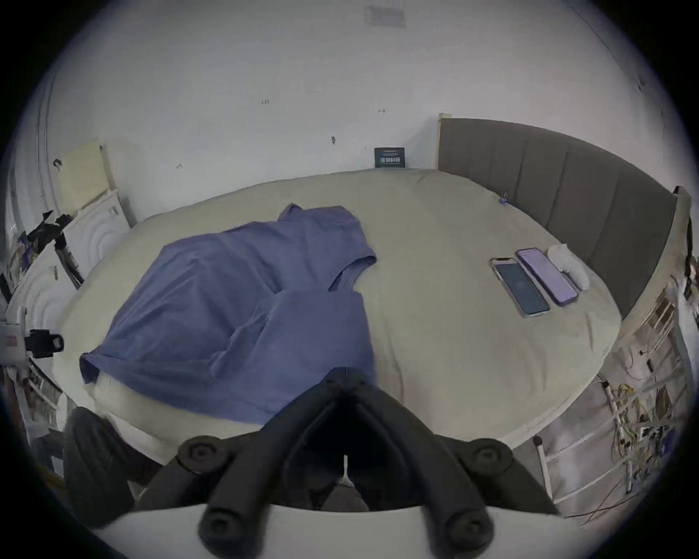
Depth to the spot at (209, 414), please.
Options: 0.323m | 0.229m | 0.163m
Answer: 0.163m
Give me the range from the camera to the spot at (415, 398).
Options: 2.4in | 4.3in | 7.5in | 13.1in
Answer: 7.5in
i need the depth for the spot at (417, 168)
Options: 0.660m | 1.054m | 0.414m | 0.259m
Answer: 1.054m
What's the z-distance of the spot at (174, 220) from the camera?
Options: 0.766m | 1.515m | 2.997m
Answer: 0.766m
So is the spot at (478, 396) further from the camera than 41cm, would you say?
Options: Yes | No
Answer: No
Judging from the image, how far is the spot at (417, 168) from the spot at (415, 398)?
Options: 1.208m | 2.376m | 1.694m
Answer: 1.208m
